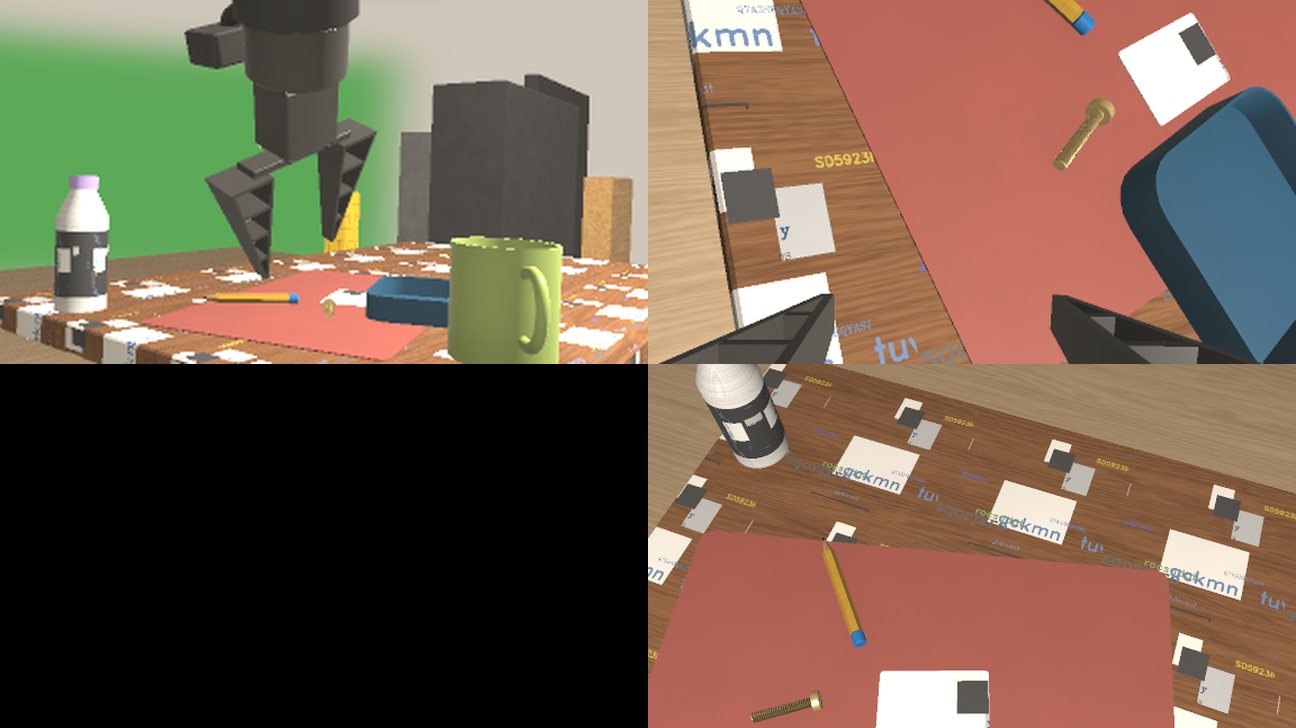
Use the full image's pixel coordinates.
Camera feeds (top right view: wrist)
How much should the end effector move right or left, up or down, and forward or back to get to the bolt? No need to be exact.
Right by 94 mm; up by 59 mm; forward by 152 mm
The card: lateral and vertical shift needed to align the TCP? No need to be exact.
Right by 165 mm; up by 92 mm
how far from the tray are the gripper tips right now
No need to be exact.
274 mm
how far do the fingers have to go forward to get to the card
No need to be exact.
209 mm
